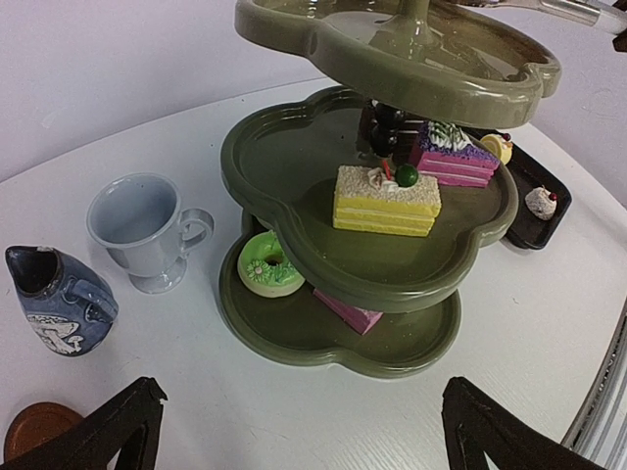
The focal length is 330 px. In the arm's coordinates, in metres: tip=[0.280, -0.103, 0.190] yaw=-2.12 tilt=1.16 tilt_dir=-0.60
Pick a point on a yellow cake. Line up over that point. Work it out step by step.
Yellow cake: at (370, 203)
Where the gripper would land: (280, 444)
Offset right in the image ≈ 0.044 m
Offset up in the image ≈ 0.120 m
Image right, in the arm's axes = (cos(yaw), sin(yaw)) = (cos(-2.12), sin(-2.12)) = (-0.522, -0.853)
Image up, in the arm's axes = (-sin(yaw), cos(yaw)) = (0.853, -0.522)
Move = offset right * image right + offset up * image up = 0.044 * (-0.522, -0.853) + 0.120 * (0.853, -0.522) = (0.079, -0.100) m
New position = tip + move = (0.280, -0.103) + (0.079, -0.100) = (0.359, -0.203) m
Length of the move = sqrt(0.079^2 + (-0.100)^2) = 0.127 m
Lined up to begin with (within 0.02 m)? 0.127 >= 0.02, so no
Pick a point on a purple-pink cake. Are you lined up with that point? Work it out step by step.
Purple-pink cake: at (445, 154)
Where the gripper would land: (280, 444)
Offset right in the image ≈ 0.110 m
Offset up in the image ≈ 0.174 m
Image right, in the arm's axes = (cos(yaw), sin(yaw)) = (cos(-2.12), sin(-2.12)) = (-0.522, -0.853)
Image up, in the arm's axes = (-sin(yaw), cos(yaw)) = (0.853, -0.522)
Move = offset right * image right + offset up * image up = 0.110 * (-0.522, -0.853) + 0.174 * (0.853, -0.522) = (0.091, -0.185) m
New position = tip + move = (0.280, -0.103) + (0.091, -0.185) = (0.371, -0.288) m
Length of the move = sqrt(0.091^2 + (-0.185)^2) = 0.206 m
Lined up (within 0.02 m)? 0.206 >= 0.02, so no
